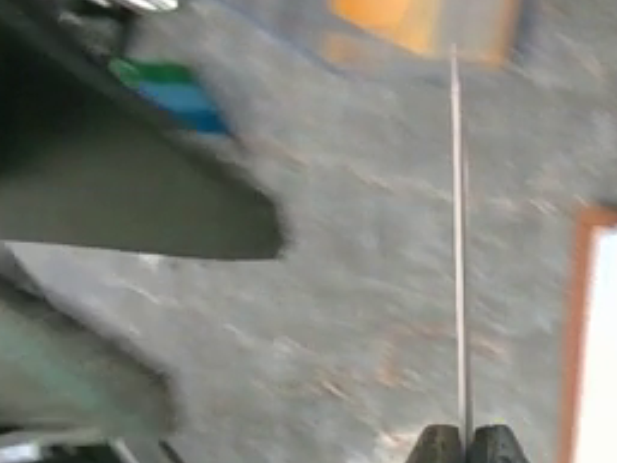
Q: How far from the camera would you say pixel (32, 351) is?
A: Depth: 17.8 cm.
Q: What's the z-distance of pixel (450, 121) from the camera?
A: Depth: 35.2 cm.
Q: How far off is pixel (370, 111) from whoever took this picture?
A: 39.0 cm from the camera.
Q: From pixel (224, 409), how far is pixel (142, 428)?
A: 33.6 cm
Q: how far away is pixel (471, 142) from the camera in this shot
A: About 34.2 cm from the camera.
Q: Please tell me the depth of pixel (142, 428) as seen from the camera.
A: That's 18.2 cm.
